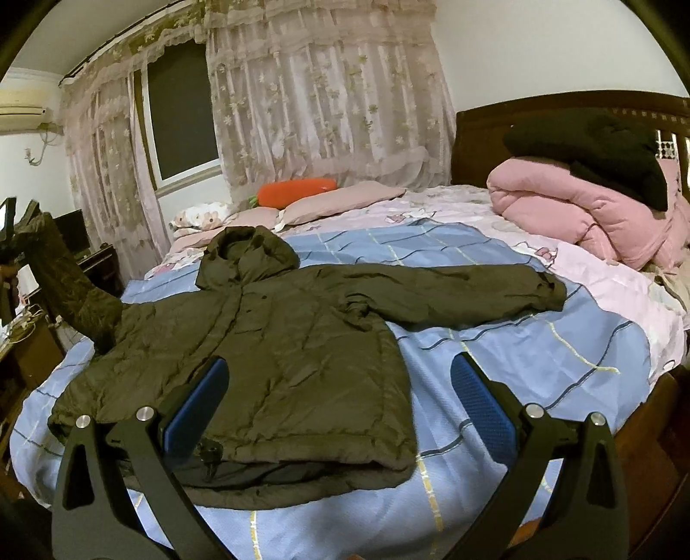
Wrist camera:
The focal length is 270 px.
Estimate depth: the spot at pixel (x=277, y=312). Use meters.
0.473
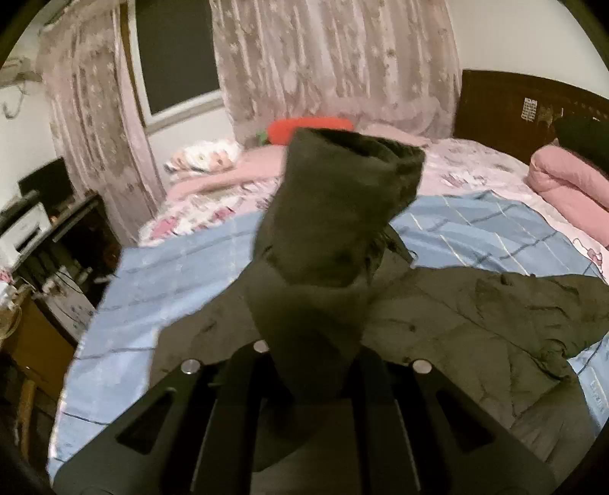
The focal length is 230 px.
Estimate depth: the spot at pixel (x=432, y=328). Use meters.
0.282
